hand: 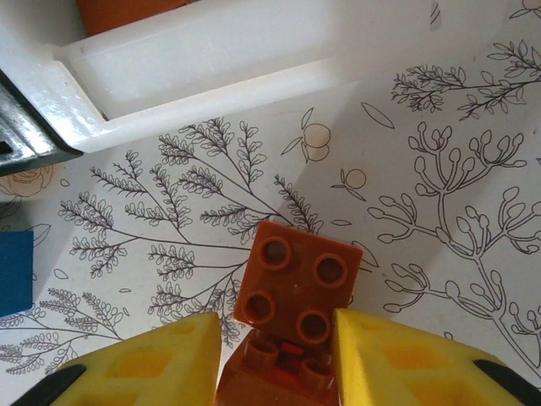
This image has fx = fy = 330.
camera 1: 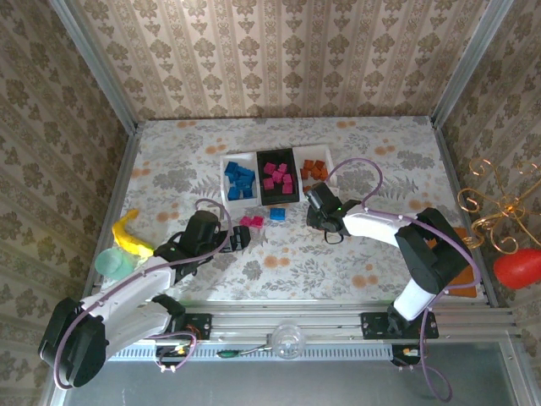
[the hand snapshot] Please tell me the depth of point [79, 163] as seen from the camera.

~0.133 metres

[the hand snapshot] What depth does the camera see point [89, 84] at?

~0.084 metres

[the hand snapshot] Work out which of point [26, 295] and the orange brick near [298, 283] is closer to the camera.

the orange brick near [298, 283]

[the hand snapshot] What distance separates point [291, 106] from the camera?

~0.119 metres

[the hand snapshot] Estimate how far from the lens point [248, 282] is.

~0.102 metres

